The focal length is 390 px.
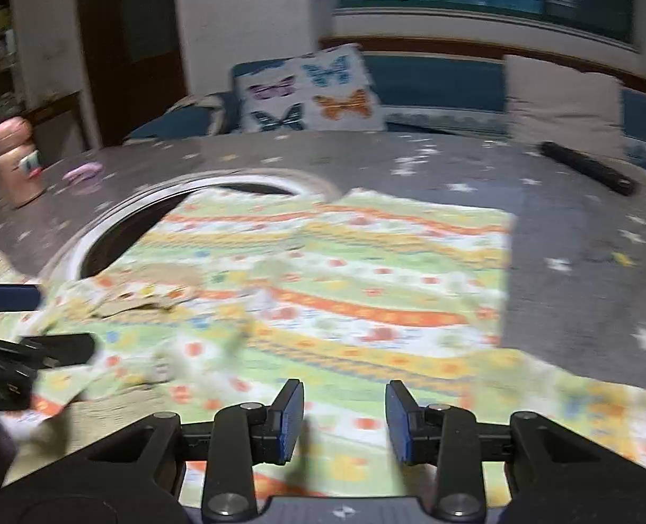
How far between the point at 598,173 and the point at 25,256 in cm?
72.9

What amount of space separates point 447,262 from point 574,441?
21.7 centimetres

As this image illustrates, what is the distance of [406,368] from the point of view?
0.20m

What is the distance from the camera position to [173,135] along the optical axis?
5.052ft

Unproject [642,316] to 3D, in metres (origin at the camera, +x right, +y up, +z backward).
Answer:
(0.233, -0.034, -0.215)

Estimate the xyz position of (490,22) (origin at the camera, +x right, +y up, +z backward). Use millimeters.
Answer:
(1015, 1532, -1969)

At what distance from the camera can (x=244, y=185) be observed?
0.45 m

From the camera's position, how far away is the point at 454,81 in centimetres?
165.0

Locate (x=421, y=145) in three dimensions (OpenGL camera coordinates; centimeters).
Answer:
(14.0, 16.9, -53.8)

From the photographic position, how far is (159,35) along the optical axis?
2221 mm

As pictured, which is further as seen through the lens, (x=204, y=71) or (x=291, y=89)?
(x=204, y=71)

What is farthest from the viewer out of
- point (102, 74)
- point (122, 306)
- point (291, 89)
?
point (102, 74)

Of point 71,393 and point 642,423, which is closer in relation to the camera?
point 642,423

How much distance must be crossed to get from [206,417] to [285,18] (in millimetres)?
2165

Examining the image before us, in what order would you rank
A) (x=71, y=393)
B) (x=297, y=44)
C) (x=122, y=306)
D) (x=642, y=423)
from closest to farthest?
(x=642, y=423) < (x=71, y=393) < (x=122, y=306) < (x=297, y=44)

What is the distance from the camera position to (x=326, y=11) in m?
2.07

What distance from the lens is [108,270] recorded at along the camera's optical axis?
12.39 inches

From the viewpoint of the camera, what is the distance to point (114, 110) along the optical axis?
2.47 m

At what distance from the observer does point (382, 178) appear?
0.43 meters

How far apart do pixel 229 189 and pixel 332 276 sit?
0.745 feet

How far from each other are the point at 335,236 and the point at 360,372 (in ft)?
0.48

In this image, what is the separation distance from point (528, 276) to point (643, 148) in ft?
6.31

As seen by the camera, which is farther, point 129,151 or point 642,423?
point 129,151
